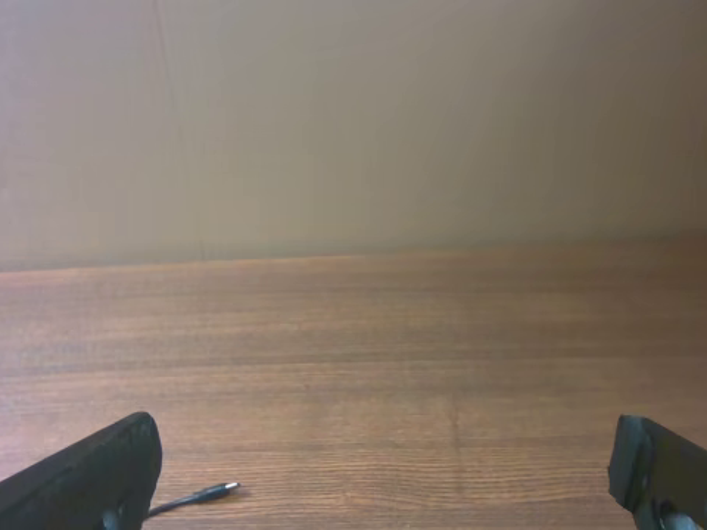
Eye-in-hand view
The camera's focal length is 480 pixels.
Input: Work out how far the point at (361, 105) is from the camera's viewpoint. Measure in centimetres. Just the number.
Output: 57.6
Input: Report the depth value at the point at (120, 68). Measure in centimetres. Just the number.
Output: 57.0
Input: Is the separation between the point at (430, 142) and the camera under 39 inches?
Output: yes
